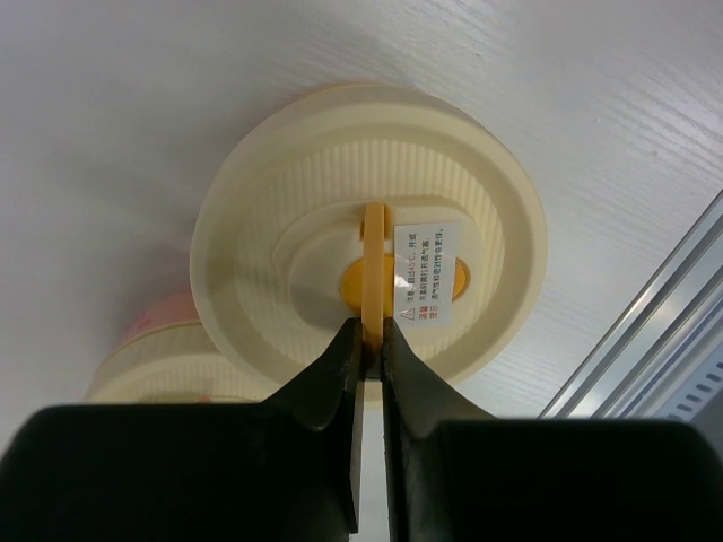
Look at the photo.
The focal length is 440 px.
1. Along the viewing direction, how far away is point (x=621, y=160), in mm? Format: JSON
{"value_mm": 243}
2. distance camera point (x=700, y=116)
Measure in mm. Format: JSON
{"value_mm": 239}
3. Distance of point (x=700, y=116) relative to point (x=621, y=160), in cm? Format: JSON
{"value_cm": 4.8}
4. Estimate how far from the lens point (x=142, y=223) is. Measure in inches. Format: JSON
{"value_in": 8.4}
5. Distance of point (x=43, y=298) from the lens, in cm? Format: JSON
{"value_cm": 22.3}
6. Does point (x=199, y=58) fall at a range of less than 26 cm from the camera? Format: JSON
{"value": true}
